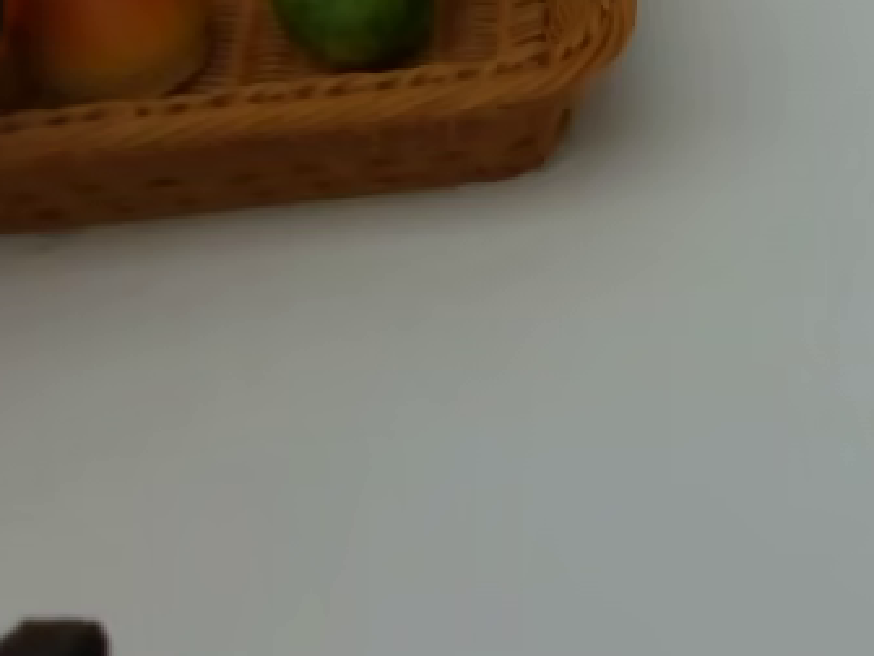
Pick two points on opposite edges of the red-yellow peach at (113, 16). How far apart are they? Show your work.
Real size ~ 5.9 cm
Endpoints: (35, 16), (206, 16)
Size in the image = 206 - 35 = 171 px
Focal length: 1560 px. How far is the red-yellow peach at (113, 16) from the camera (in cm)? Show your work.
Depth = focal length * real size / size in the image = 1560 * 5.9 / 171 = 53.8 cm
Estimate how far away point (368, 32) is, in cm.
54.7
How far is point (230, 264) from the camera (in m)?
0.54
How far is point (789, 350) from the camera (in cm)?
48.6
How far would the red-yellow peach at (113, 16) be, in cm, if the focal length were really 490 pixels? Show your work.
Depth = focal length * real size / size in the image = 490 * 5.9 / 171 = 16.9 cm
